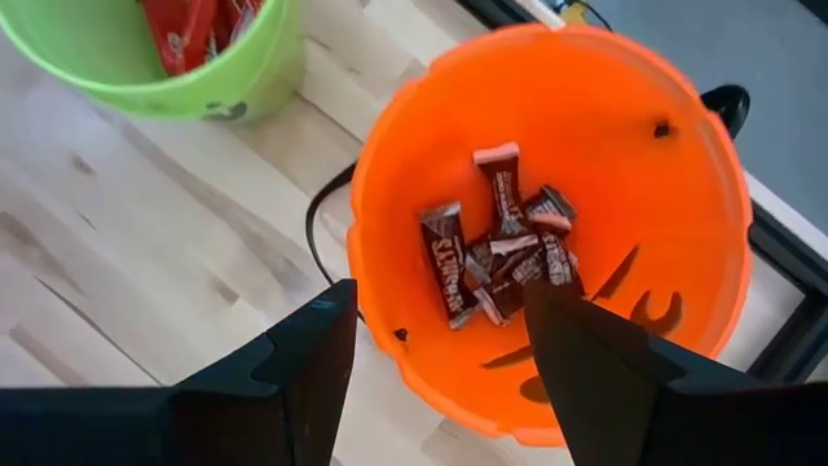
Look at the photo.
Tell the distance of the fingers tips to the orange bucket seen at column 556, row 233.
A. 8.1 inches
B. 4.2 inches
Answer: A
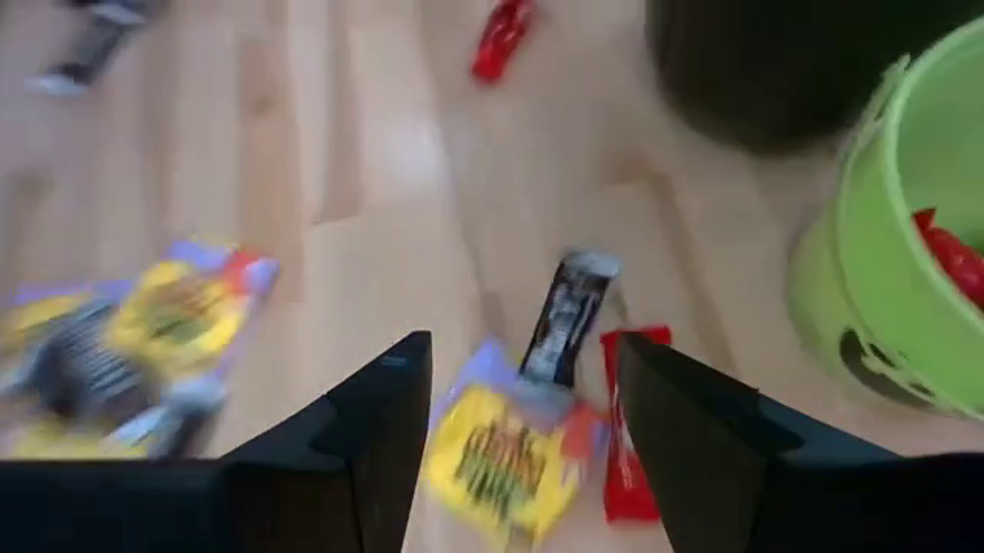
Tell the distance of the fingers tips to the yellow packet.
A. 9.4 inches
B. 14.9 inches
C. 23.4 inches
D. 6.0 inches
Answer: D
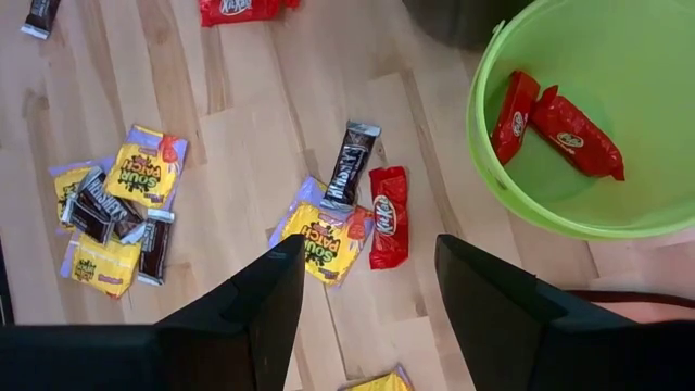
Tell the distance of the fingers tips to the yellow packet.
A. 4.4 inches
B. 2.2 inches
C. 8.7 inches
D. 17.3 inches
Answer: C
